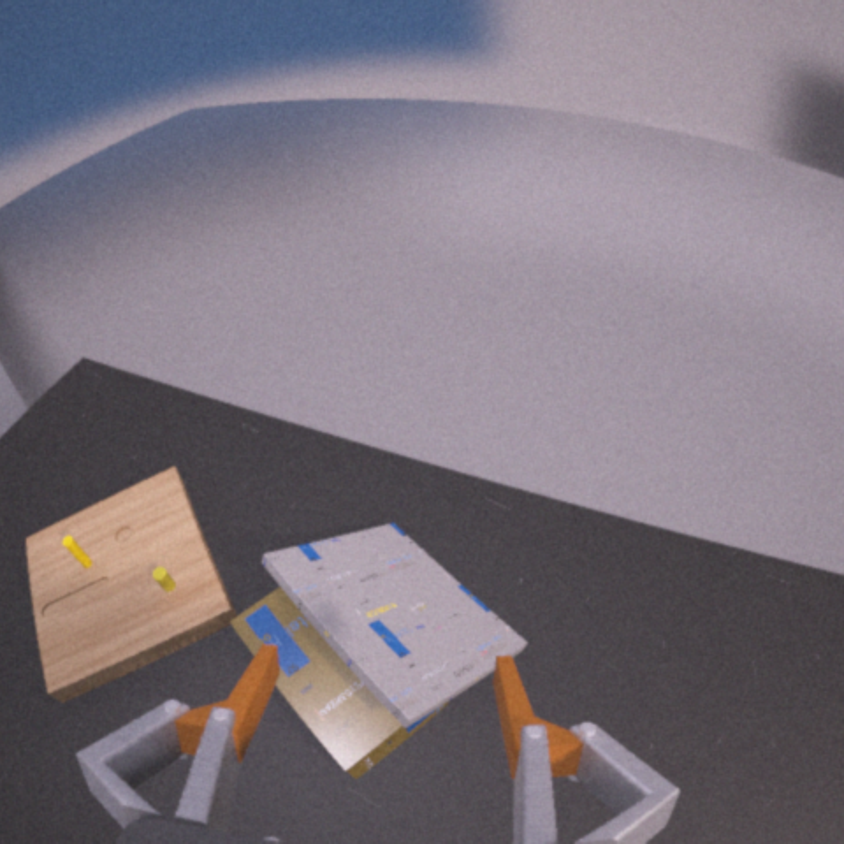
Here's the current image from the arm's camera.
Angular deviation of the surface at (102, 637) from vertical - 90°
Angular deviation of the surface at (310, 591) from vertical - 59°
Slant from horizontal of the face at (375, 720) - 0°
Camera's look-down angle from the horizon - 45°
